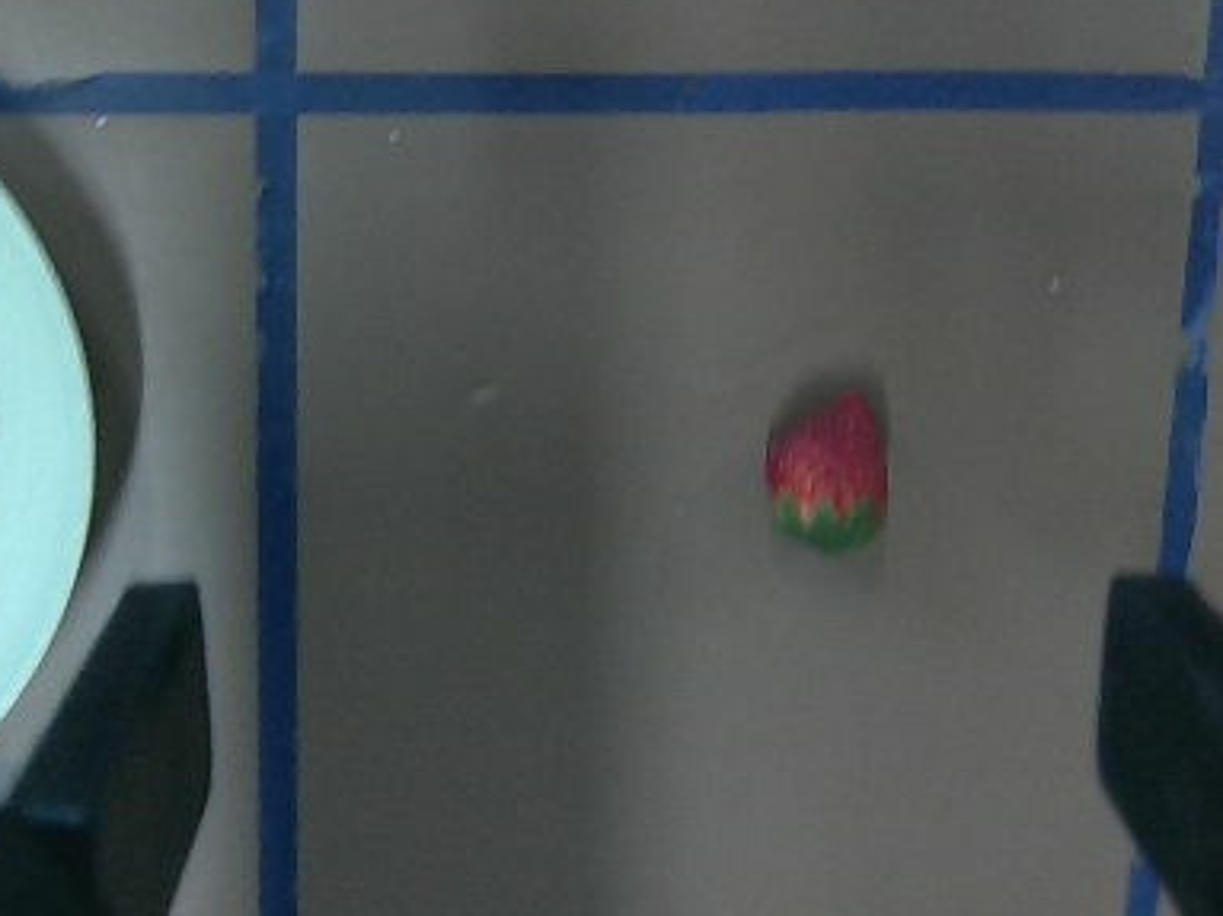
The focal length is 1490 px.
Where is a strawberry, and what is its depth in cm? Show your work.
Position in the image: (825, 467)
Edges: (827, 410), (827, 550)
Size in pixels = 550 - 410 = 140 px
True size ~ 3.4 cm
Distance from the camera = focal length * true size / size in pixels = 1490 * 3.4 / 140 = 36.2 cm
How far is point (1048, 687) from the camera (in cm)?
40.5
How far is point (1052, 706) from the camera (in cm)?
40.6
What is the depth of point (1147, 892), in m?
0.421
